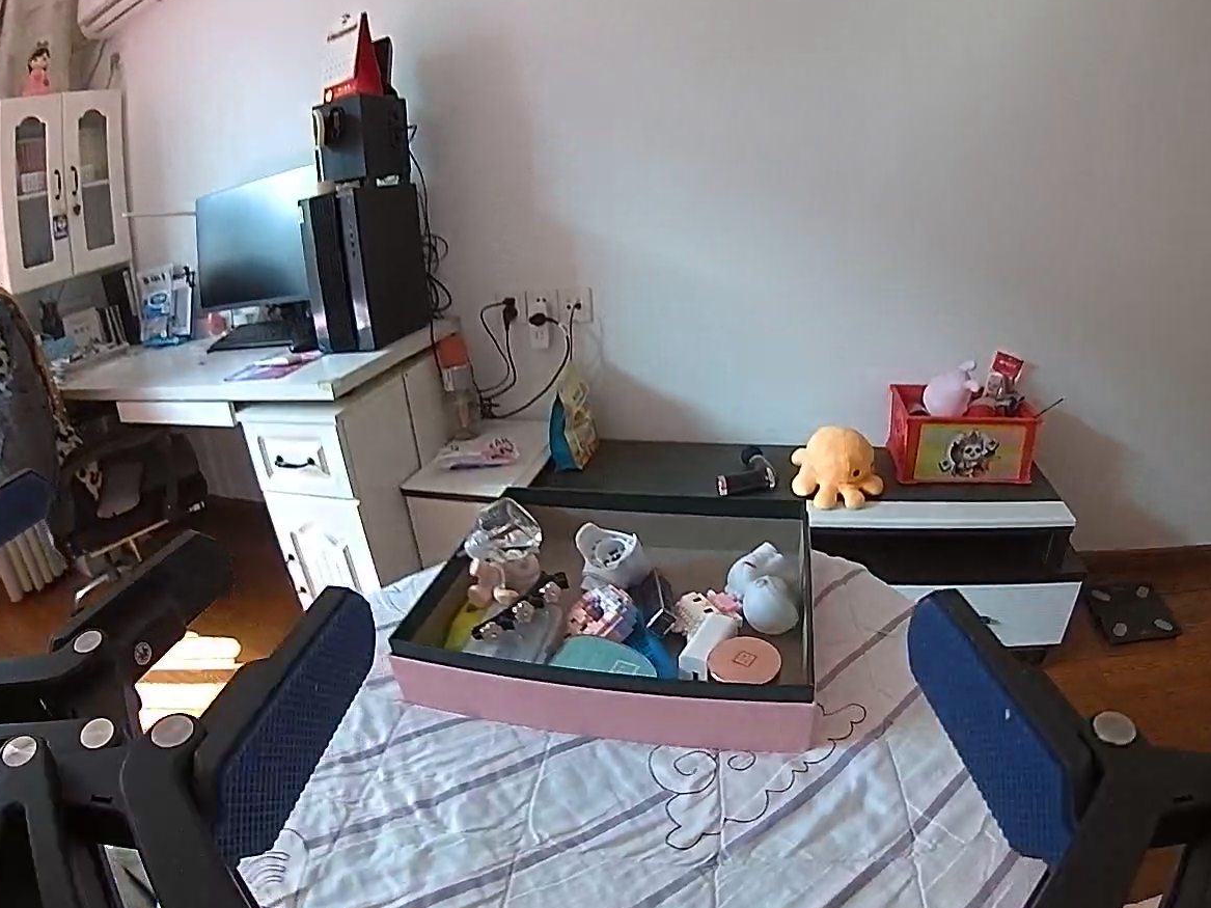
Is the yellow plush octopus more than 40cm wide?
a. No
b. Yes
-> a
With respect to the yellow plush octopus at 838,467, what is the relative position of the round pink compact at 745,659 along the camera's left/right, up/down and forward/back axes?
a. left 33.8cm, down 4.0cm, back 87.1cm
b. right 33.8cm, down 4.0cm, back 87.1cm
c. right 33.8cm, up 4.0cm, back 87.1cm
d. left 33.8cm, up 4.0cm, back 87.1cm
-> a
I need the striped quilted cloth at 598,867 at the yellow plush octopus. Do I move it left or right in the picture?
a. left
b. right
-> b
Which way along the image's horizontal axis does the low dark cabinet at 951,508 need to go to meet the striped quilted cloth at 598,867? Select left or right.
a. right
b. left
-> b
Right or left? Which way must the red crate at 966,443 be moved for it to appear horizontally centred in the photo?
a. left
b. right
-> a
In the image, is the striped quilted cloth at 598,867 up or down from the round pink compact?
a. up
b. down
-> b
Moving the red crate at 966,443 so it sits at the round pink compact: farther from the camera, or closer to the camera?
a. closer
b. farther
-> a
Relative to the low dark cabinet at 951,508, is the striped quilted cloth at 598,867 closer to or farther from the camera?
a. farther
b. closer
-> b
